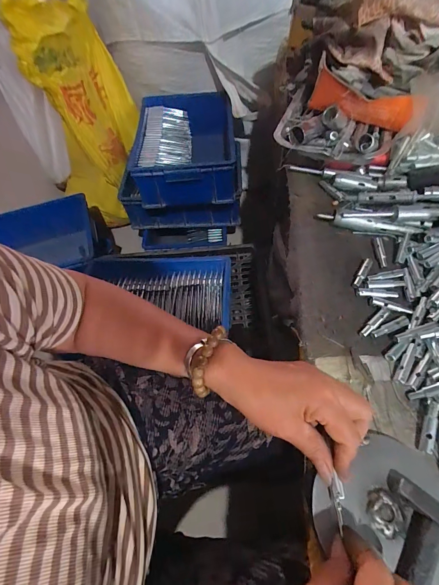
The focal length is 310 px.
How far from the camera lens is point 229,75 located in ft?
3.07

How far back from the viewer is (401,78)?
47.6cm

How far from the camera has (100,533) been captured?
10.89 inches

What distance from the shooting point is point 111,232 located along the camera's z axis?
134.6 centimetres

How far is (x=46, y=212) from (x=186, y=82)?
0.64 meters

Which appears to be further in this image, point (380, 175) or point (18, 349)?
point (380, 175)

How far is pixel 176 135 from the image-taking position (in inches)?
37.67

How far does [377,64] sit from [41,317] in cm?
57.1

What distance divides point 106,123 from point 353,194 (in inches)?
35.12

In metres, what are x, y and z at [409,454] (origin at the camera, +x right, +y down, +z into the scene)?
(0.187, 0.160, 0.301)

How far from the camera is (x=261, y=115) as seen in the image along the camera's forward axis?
38.88 inches

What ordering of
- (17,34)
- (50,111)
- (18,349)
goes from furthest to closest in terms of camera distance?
(50,111), (17,34), (18,349)

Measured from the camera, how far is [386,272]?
419 mm

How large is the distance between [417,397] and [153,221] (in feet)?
3.11

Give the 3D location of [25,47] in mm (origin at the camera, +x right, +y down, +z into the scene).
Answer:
(-447, -566, 705)

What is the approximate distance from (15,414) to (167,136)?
92.2 cm

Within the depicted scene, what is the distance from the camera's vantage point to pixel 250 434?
1.288 ft

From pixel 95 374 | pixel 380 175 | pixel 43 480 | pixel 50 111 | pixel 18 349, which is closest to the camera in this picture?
pixel 43 480

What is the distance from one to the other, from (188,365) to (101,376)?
0.723 ft

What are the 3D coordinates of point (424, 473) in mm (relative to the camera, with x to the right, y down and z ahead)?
(195, 173, 291)

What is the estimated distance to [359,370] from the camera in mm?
343

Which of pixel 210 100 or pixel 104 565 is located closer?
pixel 104 565

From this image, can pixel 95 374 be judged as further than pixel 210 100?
No
